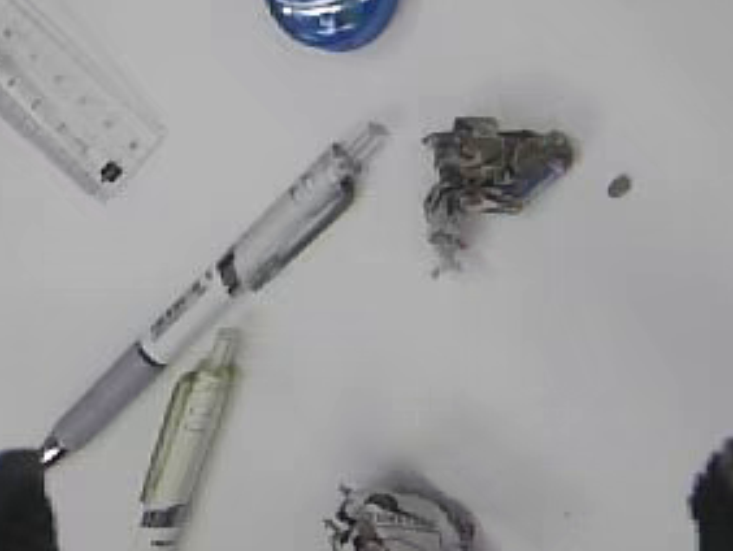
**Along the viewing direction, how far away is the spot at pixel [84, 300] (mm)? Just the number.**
389

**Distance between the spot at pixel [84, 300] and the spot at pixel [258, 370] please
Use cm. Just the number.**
5.9

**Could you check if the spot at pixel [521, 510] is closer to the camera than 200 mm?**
No.

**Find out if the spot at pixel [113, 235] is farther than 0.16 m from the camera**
Yes.

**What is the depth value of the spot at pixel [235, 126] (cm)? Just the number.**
37.0

